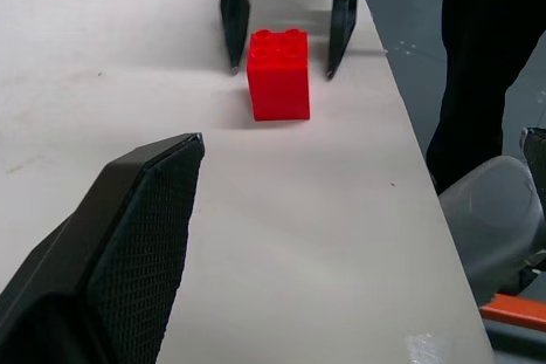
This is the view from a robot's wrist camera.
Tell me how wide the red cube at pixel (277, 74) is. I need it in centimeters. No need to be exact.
3 cm.

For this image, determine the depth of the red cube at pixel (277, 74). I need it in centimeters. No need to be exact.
22 cm.

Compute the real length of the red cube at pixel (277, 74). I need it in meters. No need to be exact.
0.04 m.

